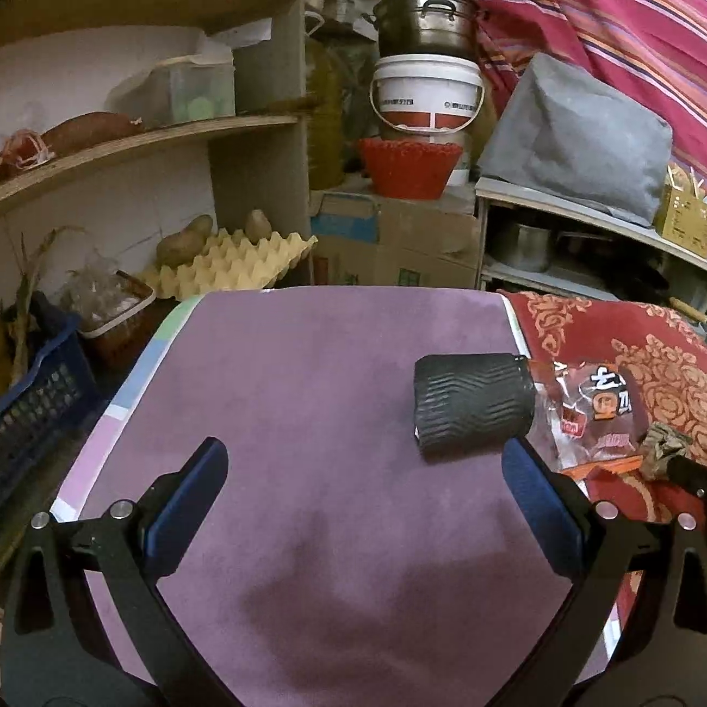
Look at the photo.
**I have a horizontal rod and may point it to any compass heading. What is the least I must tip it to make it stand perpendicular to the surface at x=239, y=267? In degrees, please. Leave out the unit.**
87

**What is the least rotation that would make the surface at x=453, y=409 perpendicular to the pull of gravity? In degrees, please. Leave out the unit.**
30

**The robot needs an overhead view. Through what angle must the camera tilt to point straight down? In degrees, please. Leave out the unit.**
50

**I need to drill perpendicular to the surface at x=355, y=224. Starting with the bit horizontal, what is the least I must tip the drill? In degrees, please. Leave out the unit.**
9

